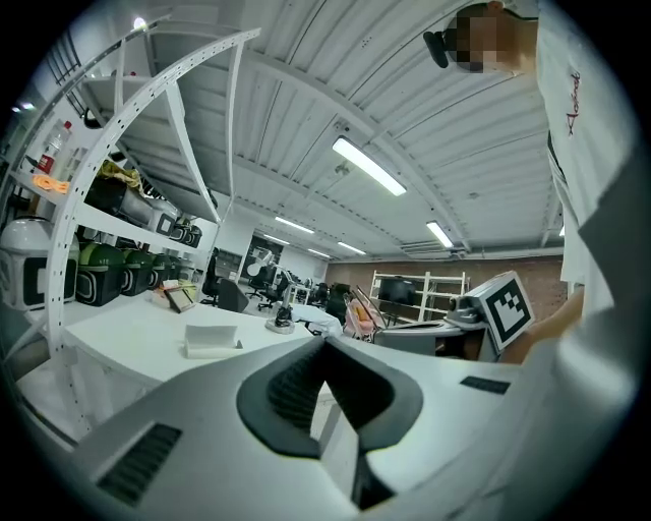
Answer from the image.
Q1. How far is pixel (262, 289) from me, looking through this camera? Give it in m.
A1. approximately 4.51 meters

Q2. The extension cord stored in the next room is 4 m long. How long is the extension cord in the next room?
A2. 4 m

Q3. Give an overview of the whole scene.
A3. A wide, round-edged view shows a large room with a pale ridged ceiling and a brick wall at the back. White tables stand in the middle, with shelves holding green, black and white items on the left and office chairs farther back. A person in a white top stands at the right, near a device with a black-and-white square marker.

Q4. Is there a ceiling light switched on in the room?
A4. Yes, several long ceiling lights are on.

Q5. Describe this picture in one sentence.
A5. A fisheye view from a gripper shows a workshop or office space with white tables, metal shelving and a person standing at the right.

